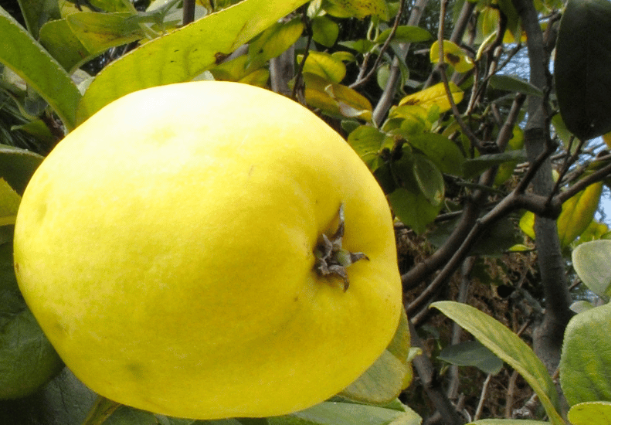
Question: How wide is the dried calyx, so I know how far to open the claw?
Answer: 0.014 metres

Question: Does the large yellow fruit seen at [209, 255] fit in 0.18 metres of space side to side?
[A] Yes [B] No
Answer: A

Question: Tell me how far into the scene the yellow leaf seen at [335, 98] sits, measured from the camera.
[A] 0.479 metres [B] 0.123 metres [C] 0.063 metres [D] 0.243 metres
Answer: A

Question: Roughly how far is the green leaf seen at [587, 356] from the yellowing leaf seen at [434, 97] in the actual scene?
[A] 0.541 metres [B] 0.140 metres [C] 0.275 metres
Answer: C

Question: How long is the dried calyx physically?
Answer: 0.022 metres

